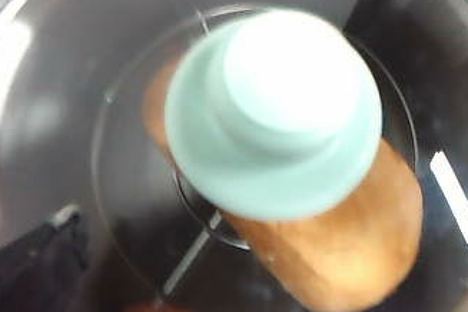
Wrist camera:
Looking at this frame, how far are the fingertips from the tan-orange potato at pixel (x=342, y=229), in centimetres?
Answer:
4.7
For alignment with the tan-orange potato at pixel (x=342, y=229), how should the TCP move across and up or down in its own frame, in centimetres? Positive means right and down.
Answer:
0.4, 2.7
